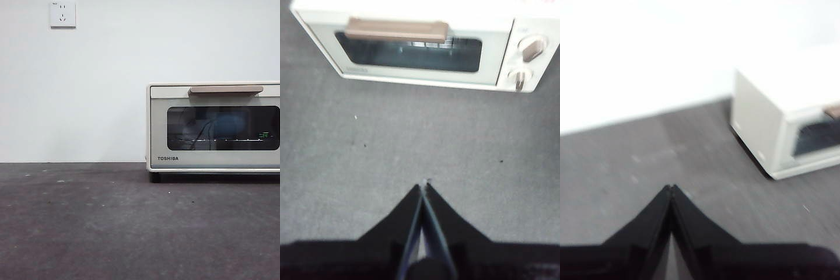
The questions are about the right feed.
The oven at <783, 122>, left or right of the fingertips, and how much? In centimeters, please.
Right by 20.7 cm.

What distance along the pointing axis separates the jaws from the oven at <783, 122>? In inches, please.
Approx. 14.4 in.

